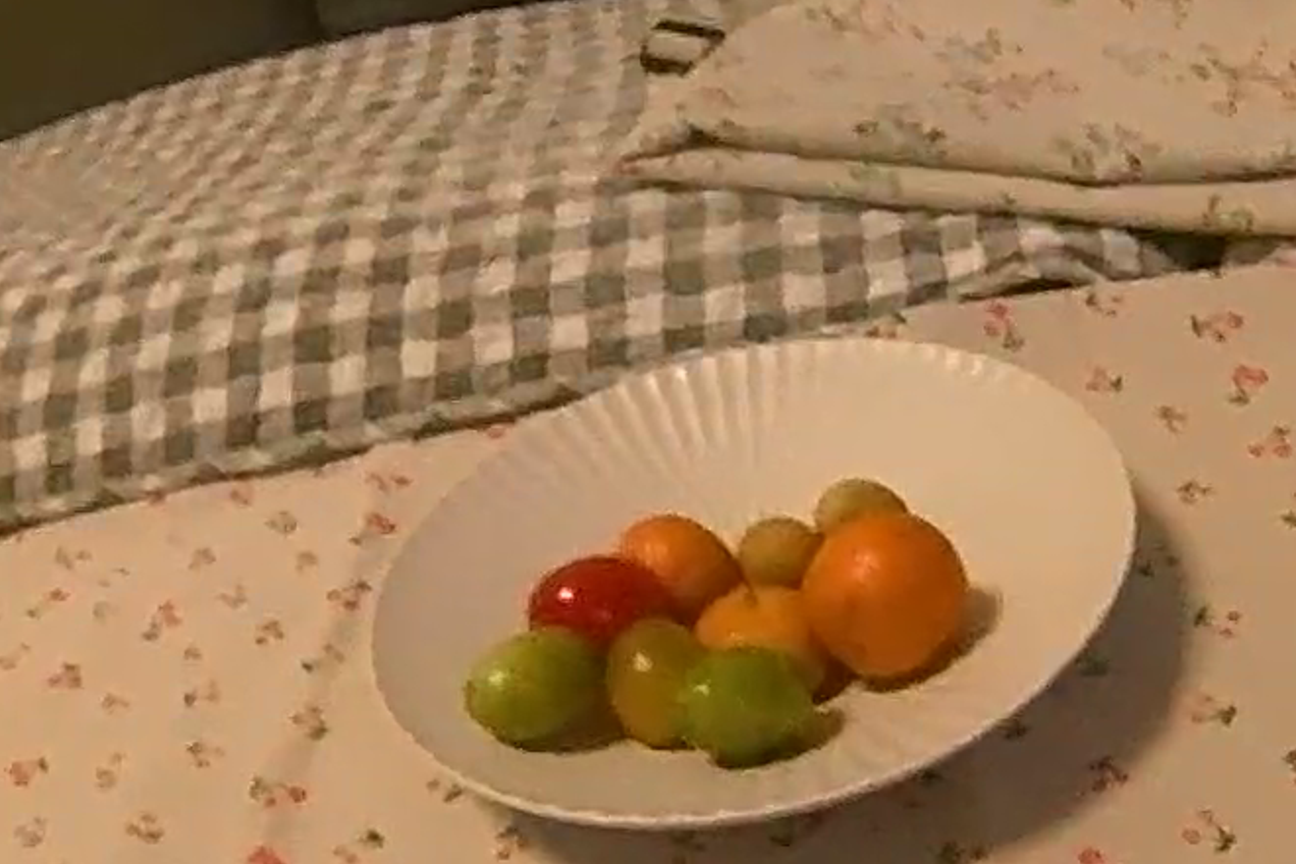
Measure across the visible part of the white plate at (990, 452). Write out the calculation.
Actual span: about 20.8 cm
Opposite edges: (385, 700), (1124, 465)
Span in the image = sqrt((1124 - 385)^2 + (700 - 465)^2) = 775 px
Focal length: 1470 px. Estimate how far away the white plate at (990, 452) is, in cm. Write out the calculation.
Depth = focal length * actual span / span in the image = 1470 * 20.8 / 775 = 39.5 cm
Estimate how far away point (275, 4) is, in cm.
101.2
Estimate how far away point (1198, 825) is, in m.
0.333
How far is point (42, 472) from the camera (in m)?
0.584
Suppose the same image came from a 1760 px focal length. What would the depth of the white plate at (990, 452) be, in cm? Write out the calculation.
Depth = focal length * actual span / span in the image = 1760 * 20.8 / 775 = 47.2 cm
